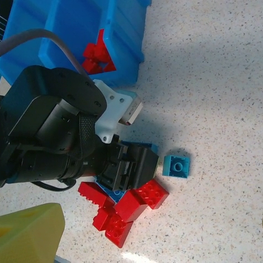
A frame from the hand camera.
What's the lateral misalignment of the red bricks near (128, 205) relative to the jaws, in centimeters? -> 5.0 cm left
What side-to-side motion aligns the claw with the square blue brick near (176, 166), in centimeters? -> 2.4 cm right
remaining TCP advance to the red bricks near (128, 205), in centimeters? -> ~18.0 cm
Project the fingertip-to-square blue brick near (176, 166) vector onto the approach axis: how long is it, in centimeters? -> ~20.8 cm
